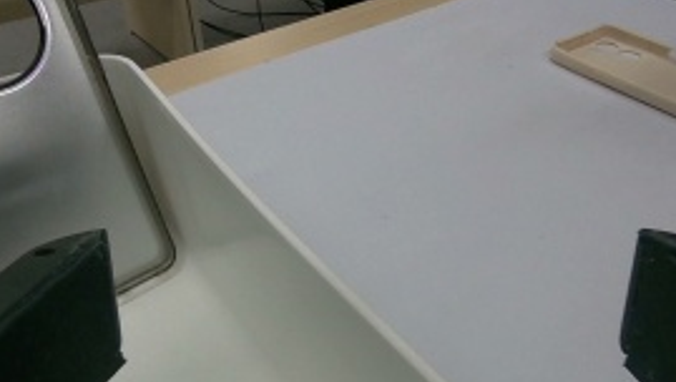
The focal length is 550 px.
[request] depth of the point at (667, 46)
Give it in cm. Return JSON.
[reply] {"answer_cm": 45.6}
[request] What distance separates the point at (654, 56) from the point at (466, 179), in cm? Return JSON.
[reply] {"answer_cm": 24.7}
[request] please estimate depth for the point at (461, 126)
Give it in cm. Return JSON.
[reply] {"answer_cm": 38.0}
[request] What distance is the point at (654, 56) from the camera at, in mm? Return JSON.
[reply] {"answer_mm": 458}
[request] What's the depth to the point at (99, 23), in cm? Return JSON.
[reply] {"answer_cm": 222.9}
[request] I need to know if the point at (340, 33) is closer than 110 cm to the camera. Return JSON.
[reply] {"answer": true}
